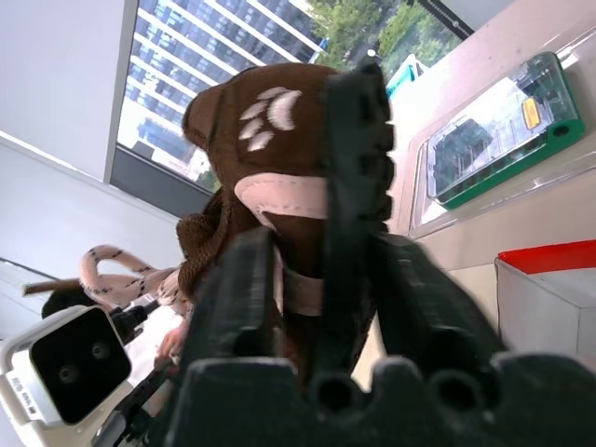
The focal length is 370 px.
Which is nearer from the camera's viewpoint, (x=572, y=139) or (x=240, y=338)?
(x=240, y=338)

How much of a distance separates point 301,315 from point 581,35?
392 mm

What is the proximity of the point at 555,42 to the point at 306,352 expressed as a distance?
1.347 feet

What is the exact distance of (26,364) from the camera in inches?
5.76

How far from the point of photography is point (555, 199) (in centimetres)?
28.0

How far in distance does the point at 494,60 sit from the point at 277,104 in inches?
17.52

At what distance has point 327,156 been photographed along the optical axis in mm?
91

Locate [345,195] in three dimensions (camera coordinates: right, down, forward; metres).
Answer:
(0.013, -0.007, 0.091)

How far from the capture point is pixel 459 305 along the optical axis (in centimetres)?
7.0

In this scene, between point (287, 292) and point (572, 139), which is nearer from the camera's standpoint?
point (287, 292)

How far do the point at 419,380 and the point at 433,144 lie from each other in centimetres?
45.1

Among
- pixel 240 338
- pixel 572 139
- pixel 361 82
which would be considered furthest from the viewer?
pixel 572 139

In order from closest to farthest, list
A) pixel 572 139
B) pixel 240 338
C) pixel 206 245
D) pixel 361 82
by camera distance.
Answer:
1. pixel 240 338
2. pixel 361 82
3. pixel 206 245
4. pixel 572 139

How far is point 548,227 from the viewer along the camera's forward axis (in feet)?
0.902

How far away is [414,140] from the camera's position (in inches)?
20.41

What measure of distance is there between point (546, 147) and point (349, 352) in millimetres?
285

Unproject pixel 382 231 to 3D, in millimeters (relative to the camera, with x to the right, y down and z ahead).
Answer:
(25, 3, 103)

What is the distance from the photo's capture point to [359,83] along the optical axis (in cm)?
9.0

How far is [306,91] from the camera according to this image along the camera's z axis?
100mm

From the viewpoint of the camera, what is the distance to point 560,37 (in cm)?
35.0

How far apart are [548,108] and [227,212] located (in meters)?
0.319

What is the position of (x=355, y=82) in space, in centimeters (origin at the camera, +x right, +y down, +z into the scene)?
(1.5, -3.4, 9.0)

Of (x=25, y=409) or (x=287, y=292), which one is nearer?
(x=287, y=292)
